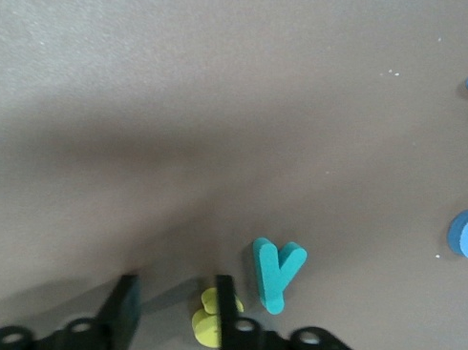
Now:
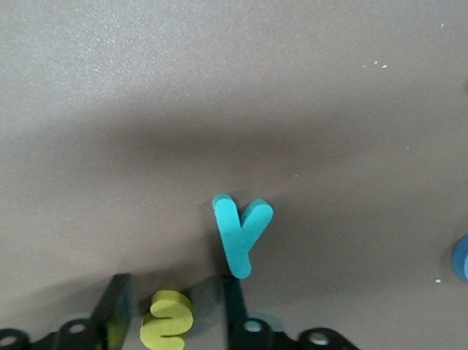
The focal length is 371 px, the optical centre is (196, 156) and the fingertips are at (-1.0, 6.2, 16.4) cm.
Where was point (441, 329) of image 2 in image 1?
[442, 298]
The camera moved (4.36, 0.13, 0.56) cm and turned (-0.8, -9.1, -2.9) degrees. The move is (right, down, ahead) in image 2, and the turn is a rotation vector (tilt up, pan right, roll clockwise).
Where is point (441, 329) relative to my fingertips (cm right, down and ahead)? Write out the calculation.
In image 1: (442, 298)
Lens distortion: small
Corrected for the turn = (442, 298) rotated by (0.8, 9.1, 2.9) degrees = (527, 326)
Parallax in x = 527 - 441 = 86 px
Pixels from centre = 527 - 196 = 331 px
Depth = (focal length * move right - pixels from centre * move ahead) / parallax = (371 * 4.36 - 331 * 0.56) / 86 = (1617.56 - 185.36) / 86 = 1432.2 / 86 = 16.7 cm
Right of the camera = (x - centre x) * depth / focal length = (441 - 196) * 16.7 / 371 = 11.0 cm
Down from the camera = (y - centre y) * depth / focal length = (329 - 156) * 16.7 / 371 = 7.8 cm
Offset = (right, down, depth) - fingertips = (11.0, 7.8, 16.7) - (-1.0, 6.2, 16.4) = (12.0, 1.6, 0.3) cm
Between the fingers? no
